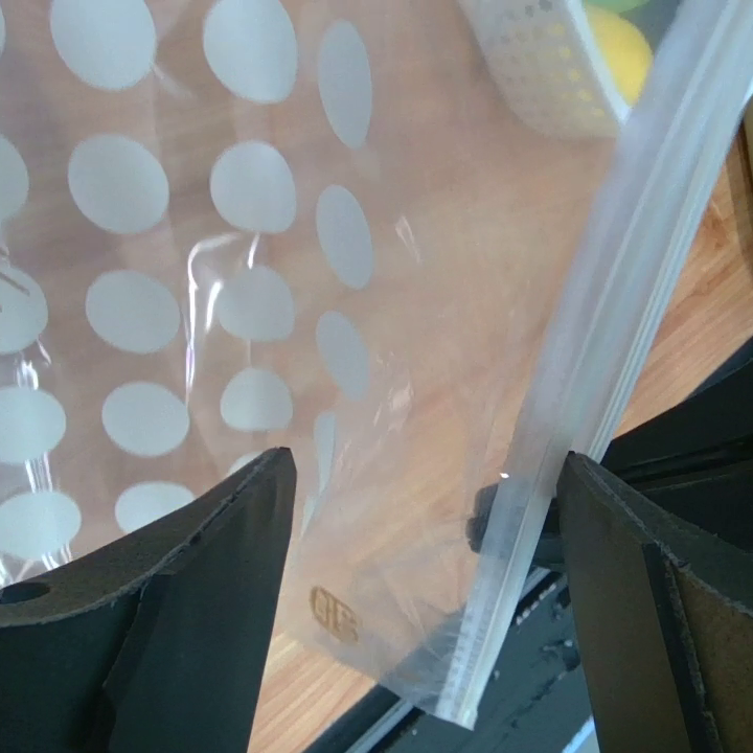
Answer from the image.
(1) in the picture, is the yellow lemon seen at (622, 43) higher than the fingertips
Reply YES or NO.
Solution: YES
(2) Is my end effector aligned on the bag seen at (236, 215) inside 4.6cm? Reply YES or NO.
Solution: NO
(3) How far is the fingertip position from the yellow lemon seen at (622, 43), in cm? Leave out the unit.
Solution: 30.2
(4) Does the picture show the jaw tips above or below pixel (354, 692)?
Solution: above
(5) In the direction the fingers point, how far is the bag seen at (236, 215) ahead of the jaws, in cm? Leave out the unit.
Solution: 16.7
